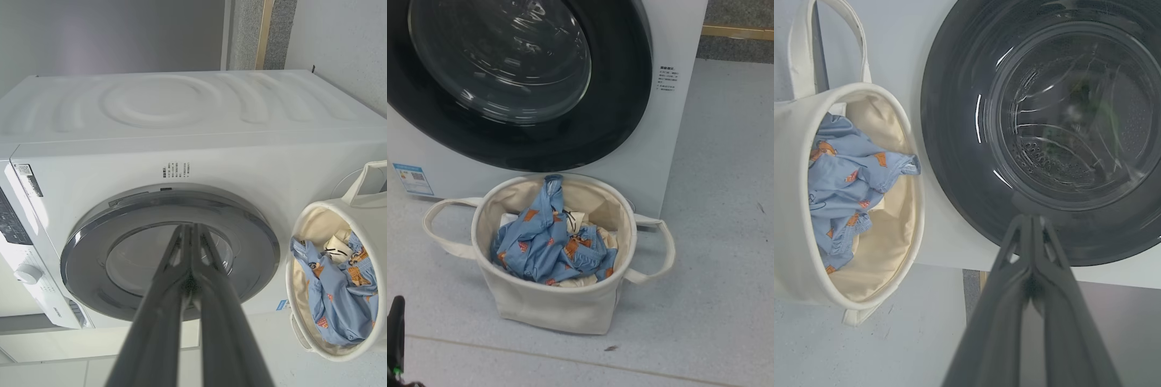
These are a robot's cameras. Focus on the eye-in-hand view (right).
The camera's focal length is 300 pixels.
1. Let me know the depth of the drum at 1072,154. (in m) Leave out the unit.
0.502
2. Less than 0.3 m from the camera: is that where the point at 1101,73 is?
Nope
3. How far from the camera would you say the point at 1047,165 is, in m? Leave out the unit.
0.522
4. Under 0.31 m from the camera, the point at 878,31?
Nope
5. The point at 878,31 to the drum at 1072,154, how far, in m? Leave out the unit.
0.379
